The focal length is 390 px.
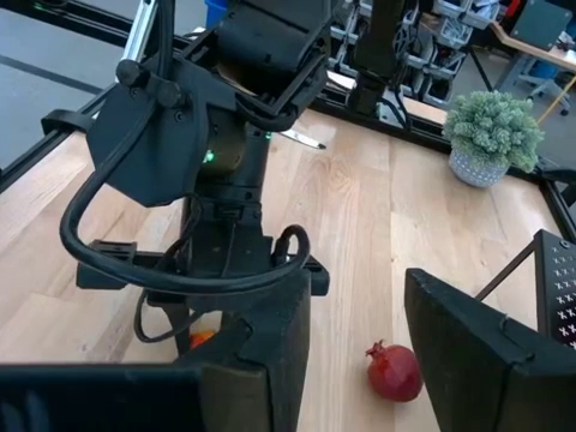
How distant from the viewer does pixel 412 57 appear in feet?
6.922

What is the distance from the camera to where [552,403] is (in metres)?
0.046

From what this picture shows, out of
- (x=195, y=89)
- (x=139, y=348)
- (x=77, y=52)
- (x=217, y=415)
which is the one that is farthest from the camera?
(x=77, y=52)

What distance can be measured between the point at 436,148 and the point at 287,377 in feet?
2.247

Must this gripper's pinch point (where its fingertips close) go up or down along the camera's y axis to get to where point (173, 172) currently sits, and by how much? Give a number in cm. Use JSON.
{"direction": "up", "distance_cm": 4.1}

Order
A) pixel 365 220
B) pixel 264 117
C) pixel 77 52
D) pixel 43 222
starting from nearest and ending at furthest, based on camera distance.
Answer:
1. pixel 264 117
2. pixel 43 222
3. pixel 365 220
4. pixel 77 52

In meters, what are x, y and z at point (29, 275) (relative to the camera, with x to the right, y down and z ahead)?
(-0.224, 0.052, 0.353)

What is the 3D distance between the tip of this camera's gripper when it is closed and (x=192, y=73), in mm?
144

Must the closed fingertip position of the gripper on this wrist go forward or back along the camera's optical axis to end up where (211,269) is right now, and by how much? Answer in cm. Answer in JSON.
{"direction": "forward", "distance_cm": 13.7}

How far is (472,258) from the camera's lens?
0.505 metres

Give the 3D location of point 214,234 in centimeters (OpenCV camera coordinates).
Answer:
(-4.9, 1.3, 26.7)

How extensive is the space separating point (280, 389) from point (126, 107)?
0.601 ft

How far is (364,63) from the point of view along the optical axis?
2.005ft

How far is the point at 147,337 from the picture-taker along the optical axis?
332mm

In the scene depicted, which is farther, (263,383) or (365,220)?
(365,220)

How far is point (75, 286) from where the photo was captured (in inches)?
13.96

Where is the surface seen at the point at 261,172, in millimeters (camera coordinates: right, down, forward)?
(-19, -31, 282)

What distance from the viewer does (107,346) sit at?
324 millimetres

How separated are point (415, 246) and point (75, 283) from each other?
38.1 cm

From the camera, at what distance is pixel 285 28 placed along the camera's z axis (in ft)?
0.796

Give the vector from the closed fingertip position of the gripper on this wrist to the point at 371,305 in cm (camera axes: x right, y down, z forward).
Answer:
(7.1, 7.8, 30.5)

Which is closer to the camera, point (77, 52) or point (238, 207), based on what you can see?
point (238, 207)

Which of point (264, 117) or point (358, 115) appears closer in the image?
point (264, 117)

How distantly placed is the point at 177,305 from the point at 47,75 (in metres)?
2.235

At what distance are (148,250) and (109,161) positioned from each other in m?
0.218

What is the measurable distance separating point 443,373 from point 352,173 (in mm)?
511

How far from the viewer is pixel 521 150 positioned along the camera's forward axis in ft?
1.825
